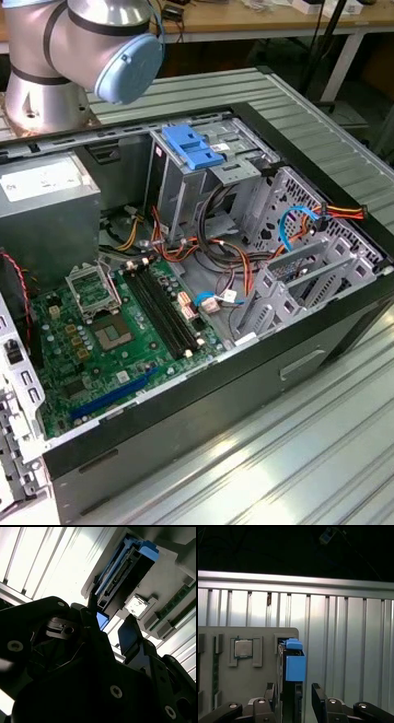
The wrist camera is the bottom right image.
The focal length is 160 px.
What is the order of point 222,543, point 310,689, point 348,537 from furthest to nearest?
point 348,537
point 222,543
point 310,689

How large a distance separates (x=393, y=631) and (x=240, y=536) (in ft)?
3.85

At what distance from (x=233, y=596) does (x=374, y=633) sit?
302mm

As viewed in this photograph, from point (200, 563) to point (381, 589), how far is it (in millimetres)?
1187

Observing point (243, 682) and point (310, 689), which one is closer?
point (243, 682)

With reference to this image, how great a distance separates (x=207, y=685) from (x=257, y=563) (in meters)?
1.01

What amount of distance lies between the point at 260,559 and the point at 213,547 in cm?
34.8

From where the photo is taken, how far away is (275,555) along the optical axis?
114.7cm

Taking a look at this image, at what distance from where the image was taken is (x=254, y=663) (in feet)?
1.00

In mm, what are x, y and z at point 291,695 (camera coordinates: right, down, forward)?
(-5, 75, 170)

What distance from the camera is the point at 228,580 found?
1.049 feet

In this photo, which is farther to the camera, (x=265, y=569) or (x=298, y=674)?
(x=265, y=569)

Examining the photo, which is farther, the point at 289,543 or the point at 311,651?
the point at 289,543

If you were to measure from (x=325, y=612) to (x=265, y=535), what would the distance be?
1.05 metres

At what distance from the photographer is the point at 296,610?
0.33 metres

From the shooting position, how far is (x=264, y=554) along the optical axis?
3.737ft

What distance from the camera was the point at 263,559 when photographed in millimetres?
1138

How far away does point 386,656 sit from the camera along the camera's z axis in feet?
1.15

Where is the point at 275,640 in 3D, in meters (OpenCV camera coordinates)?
(-0.037, 0.028, 0.283)

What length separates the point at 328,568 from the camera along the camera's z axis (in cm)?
118.8

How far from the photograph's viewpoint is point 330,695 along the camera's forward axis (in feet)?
1.09

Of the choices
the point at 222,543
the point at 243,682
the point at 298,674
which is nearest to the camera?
the point at 298,674

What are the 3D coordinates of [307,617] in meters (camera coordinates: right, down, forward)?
(0.023, -0.016, 0.338)
